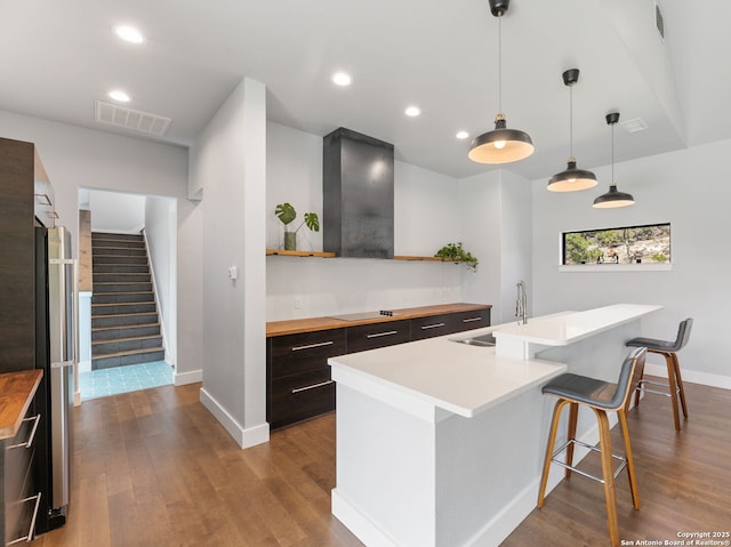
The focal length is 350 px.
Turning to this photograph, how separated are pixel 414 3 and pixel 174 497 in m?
3.17

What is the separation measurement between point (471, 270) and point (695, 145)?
2945 mm

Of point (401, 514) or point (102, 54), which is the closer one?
point (401, 514)

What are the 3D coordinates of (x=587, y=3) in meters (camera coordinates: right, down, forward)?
(1.23, -1.50, 1.96)

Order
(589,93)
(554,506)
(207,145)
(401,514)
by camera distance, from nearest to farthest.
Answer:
(401,514)
(554,506)
(589,93)
(207,145)

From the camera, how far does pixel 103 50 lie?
2373 millimetres

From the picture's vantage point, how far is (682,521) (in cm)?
188

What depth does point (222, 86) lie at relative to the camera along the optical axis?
283 centimetres

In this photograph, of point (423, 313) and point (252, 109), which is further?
point (423, 313)

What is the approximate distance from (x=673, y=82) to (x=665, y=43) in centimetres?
50

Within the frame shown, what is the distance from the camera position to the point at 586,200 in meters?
4.96

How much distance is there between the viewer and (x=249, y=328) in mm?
2713

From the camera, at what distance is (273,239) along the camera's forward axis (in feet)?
11.8

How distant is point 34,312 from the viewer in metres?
1.74

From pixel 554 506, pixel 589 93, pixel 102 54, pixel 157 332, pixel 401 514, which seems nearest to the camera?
pixel 401 514

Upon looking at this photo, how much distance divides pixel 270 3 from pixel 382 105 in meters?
1.37

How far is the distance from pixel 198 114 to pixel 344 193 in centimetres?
155

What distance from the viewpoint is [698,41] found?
118 inches

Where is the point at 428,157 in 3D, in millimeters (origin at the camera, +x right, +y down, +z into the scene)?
(820, -1508, 4562)

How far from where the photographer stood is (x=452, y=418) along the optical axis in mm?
1465

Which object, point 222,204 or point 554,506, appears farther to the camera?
point 222,204

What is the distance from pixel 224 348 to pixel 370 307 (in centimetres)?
184

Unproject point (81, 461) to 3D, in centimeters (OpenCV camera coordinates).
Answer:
(-201, 133, 249)
